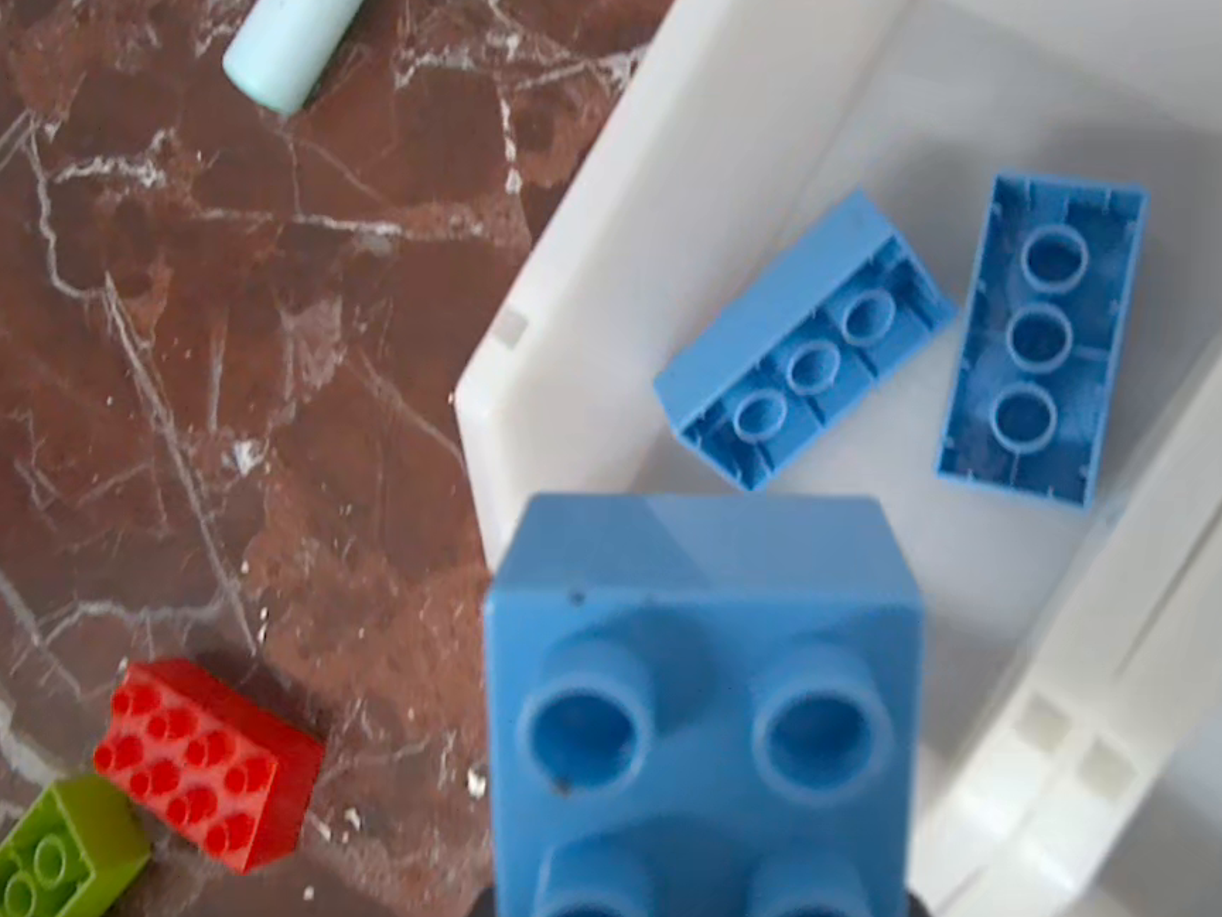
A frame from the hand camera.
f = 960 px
Can I get the width of the blue plastic lego brick seen at (839, 310)?
[A] 112 mm
[B] 63 mm
[C] 35 mm
C
Along whichever side is longest, how long is the blue plastic lego brick seen at (839, 310)?
[A] 33 mm
[B] 64 mm
B
Can you tell me which is farther away, the studs-up blue brick seen at (697, 629) or the blue plastic lego brick seen at (839, 310)?
[A] the studs-up blue brick
[B] the blue plastic lego brick
B
